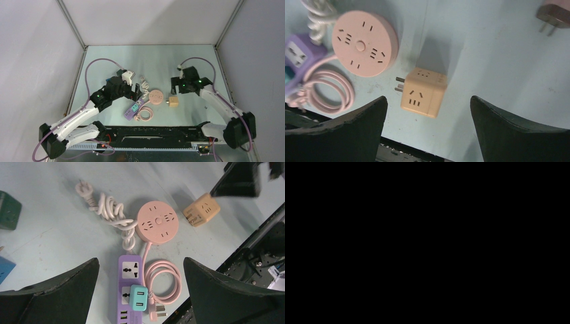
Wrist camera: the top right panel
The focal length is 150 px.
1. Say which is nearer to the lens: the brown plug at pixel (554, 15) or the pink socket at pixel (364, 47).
That's the brown plug.
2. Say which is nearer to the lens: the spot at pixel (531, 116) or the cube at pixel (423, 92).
That's the cube at pixel (423, 92).
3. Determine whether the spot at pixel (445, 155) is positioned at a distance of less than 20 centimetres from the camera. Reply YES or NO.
NO
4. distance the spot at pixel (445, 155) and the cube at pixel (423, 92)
approx 18.4 centimetres
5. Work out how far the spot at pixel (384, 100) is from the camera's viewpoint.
Somewhere near 14.1 centimetres.
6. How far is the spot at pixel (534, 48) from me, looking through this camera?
20.9 centimetres from the camera.
